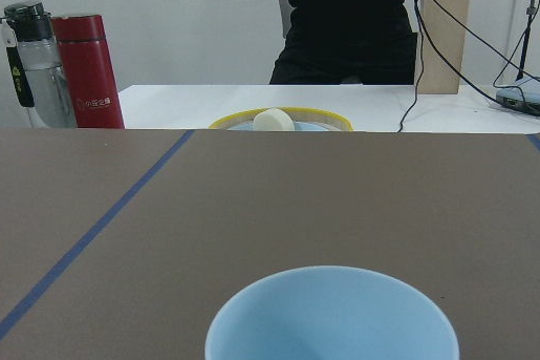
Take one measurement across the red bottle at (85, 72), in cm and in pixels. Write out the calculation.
Actual span ≈ 6.0 cm
Edge pixels: (66, 77), (111, 67)
Span in pixels = √((111 - 66)² + (77 - 67)²) = 46 px
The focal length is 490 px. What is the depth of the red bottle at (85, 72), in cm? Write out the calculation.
Depth = focal length × actual span / span in pixels = 490 × 6.0 / 46 = 63.9 cm
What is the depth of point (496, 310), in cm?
29.3
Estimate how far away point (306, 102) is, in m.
1.085
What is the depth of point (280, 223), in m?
0.396
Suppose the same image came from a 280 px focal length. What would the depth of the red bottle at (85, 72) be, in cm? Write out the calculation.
Depth = focal length × actual span / span in pixels = 280 × 6.0 / 46 = 36.5 cm
